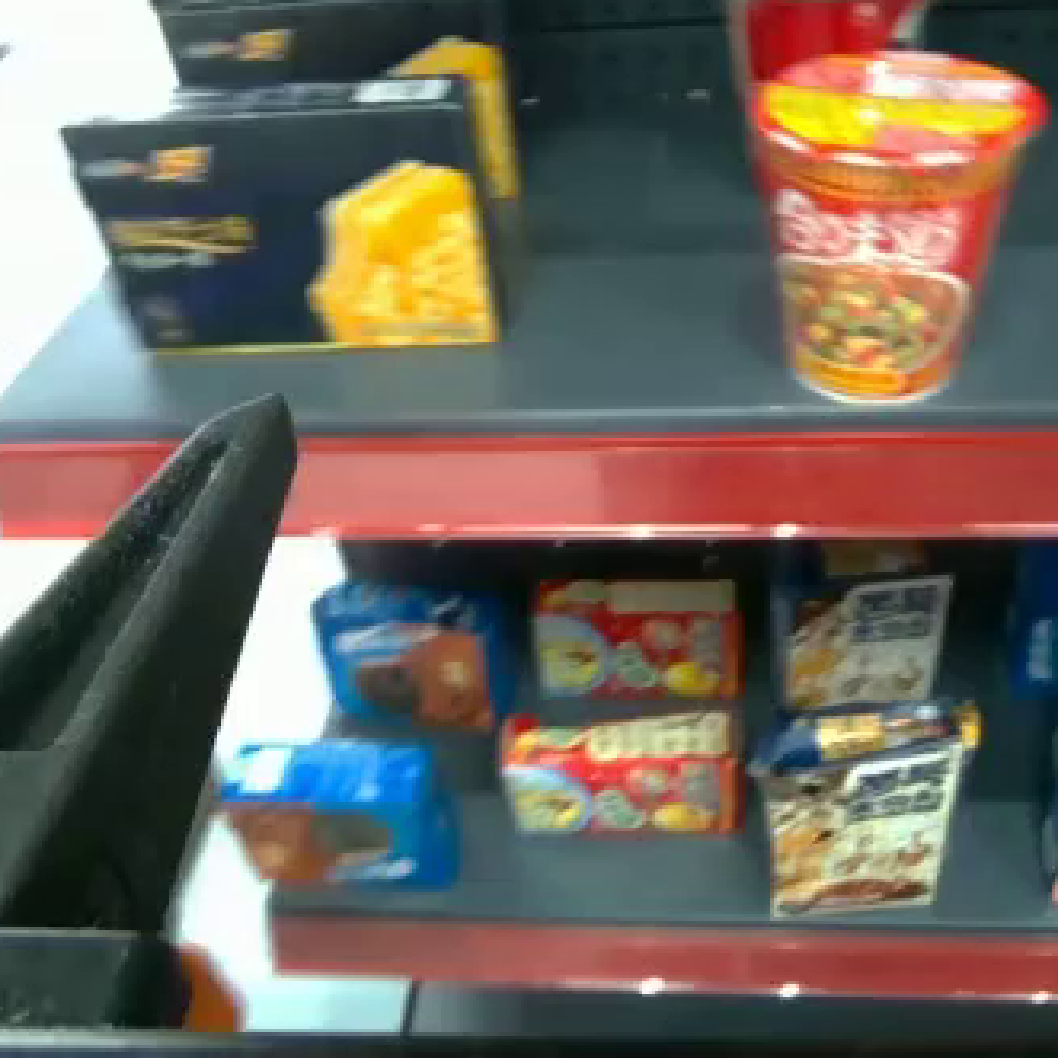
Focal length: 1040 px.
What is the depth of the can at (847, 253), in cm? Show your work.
True span ≈ 12.4 cm
Edges: (802, 379), (919, 54)
Span in pixels = sqrt((919 - 802)^2 + (379 - 54)^2) = 345 px
Depth = focal length * true span / span in pixels = 1040 * 12.4 / 345 = 37.4 cm
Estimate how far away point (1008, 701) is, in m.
0.706
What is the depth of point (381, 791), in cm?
63.8
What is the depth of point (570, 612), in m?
0.717
